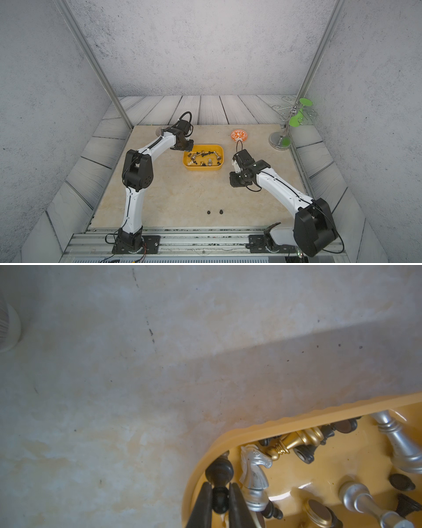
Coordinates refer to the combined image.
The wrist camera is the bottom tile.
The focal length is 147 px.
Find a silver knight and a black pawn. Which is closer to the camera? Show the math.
Silver knight: at (253, 469), depth ≈ 13.8 cm
Black pawn: at (219, 470), depth ≈ 9.8 cm
Compare the depths: 9.8 < 13.8
Answer: black pawn
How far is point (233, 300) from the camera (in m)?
0.144
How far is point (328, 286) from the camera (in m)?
0.146
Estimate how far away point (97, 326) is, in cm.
14.2
